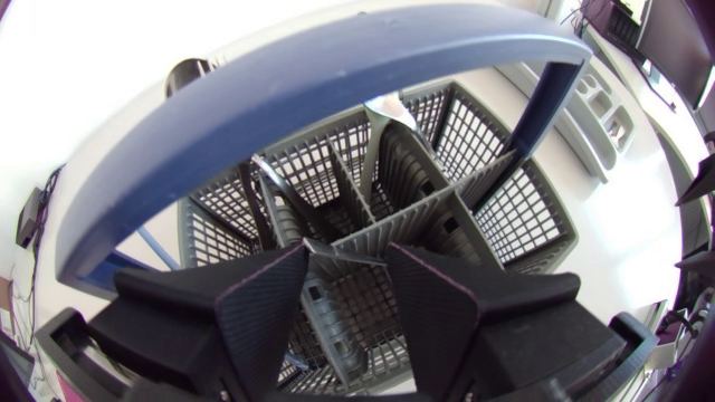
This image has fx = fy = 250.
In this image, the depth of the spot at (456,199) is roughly 0.135 m.
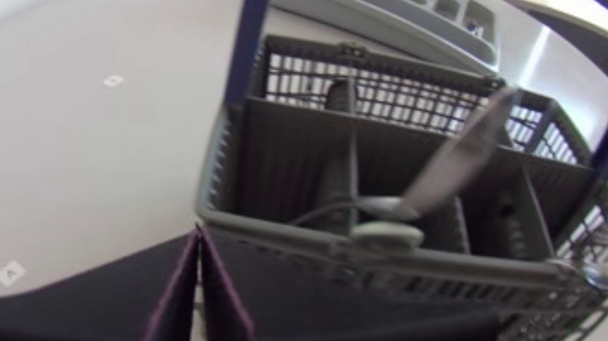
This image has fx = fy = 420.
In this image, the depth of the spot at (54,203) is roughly 0.264 m.
